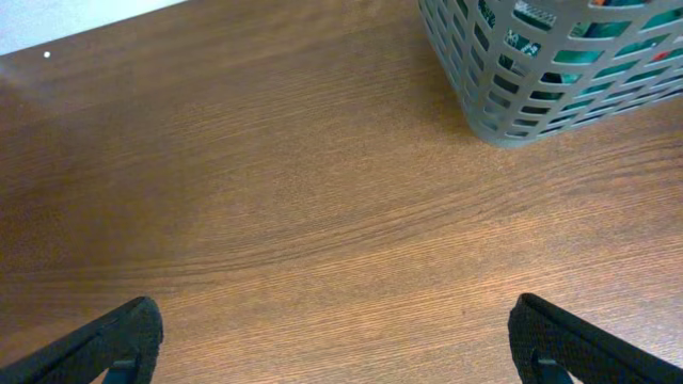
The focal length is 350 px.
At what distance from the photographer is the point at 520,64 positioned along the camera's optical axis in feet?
0.746

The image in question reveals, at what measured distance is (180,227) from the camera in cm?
38.2

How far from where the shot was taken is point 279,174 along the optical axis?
38.6 cm

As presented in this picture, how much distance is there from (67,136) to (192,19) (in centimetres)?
23.0

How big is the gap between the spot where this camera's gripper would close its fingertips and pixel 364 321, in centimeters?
24.4

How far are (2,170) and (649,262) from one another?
73.6cm

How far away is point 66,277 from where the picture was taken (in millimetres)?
383

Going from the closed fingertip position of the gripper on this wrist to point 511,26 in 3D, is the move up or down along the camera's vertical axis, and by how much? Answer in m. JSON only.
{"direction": "up", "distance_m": 0.130}

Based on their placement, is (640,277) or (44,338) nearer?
(640,277)

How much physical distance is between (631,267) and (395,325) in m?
0.216

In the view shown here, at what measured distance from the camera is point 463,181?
352mm

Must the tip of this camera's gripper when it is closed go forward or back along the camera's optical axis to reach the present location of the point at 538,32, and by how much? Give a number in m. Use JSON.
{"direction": "forward", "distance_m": 0.091}

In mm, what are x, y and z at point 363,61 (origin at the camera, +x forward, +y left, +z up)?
(419, -25, 160)

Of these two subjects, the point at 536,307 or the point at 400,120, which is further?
the point at 400,120

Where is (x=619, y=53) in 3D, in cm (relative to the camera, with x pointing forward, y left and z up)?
(19.7, -15.9, 8.0)

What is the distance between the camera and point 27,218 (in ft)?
1.372

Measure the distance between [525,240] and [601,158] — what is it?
116mm

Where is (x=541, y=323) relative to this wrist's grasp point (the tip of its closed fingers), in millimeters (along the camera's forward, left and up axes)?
(-14, -48, 3)

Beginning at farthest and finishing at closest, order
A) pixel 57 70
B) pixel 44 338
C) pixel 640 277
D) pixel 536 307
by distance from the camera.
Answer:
pixel 57 70
pixel 44 338
pixel 640 277
pixel 536 307

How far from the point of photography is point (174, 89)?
0.450m

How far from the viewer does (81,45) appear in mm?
505

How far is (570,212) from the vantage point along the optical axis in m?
0.327

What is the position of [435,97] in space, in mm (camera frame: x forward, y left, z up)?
(389, -104, 107)

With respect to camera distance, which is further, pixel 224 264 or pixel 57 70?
pixel 57 70

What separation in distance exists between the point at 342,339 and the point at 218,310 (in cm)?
12.8

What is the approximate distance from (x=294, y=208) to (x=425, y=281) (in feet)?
0.499

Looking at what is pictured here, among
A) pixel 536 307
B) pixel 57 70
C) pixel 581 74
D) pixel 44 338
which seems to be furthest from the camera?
pixel 57 70
